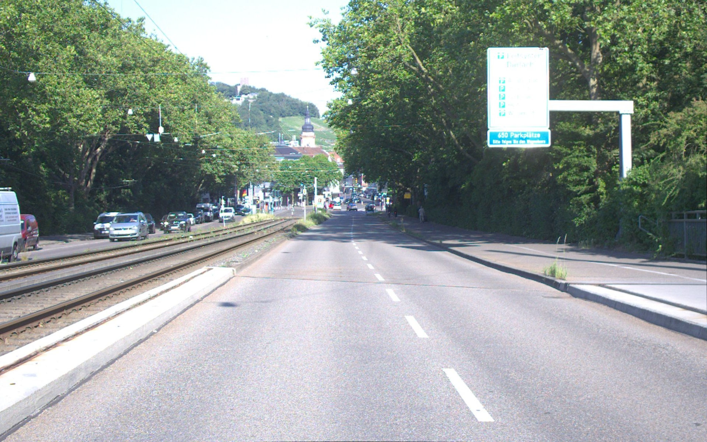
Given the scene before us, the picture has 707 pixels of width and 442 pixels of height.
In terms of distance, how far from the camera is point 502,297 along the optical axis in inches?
884

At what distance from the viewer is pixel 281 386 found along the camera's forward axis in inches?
435

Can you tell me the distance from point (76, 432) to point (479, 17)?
50624 millimetres

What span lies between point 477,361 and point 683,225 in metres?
21.4

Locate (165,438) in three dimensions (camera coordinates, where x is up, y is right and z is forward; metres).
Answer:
(-1.49, -1.26, 8.52)

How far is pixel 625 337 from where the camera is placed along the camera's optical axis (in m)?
15.7

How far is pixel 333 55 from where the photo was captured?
64.9 meters

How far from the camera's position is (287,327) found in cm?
1673

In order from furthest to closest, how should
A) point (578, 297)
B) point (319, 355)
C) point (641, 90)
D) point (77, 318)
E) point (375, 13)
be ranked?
point (375, 13) → point (641, 90) → point (578, 297) → point (77, 318) → point (319, 355)

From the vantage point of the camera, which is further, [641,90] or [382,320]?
[641,90]

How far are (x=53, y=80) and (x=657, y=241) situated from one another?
38958mm

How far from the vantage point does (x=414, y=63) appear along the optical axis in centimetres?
6728

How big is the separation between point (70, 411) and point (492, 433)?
3.27 m

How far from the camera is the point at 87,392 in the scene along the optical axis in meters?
10.7

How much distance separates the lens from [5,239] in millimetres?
39595

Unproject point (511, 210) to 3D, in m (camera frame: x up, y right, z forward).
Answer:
(0.33, 8.27, 64.97)

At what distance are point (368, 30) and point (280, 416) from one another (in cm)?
5767

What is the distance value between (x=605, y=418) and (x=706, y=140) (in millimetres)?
23260

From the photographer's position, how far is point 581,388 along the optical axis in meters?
11.0

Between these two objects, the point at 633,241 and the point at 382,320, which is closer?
the point at 382,320

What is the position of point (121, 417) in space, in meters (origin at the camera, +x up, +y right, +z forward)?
(-1.46, -1.69, 9.27)

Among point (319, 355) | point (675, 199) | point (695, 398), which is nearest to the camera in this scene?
point (695, 398)

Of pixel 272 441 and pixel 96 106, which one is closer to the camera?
pixel 272 441
